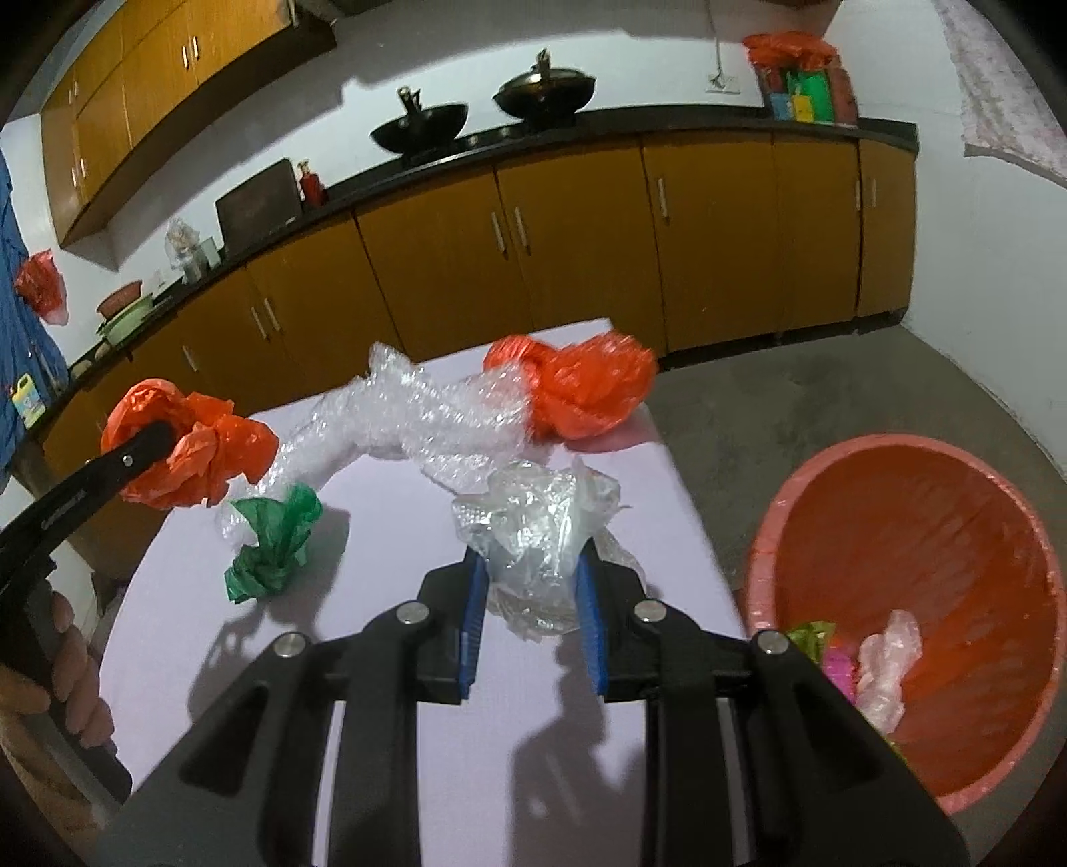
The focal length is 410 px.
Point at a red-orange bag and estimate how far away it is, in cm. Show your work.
Position in the image: (587, 387)
Edge pixels: (569, 346), (573, 439)
Size in pixels = sqrt((573 - 569)**2 + (439 - 346)**2) = 93 px
Physical size ~ 6.4 cm
Distance = focal length * physical size / size in pixels = 410 * 6.4 / 93 = 28.2 cm
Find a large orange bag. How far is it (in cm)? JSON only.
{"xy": [220, 443], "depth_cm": 17.7}
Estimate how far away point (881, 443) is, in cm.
22.2
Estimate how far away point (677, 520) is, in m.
0.216
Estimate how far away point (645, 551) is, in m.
0.210
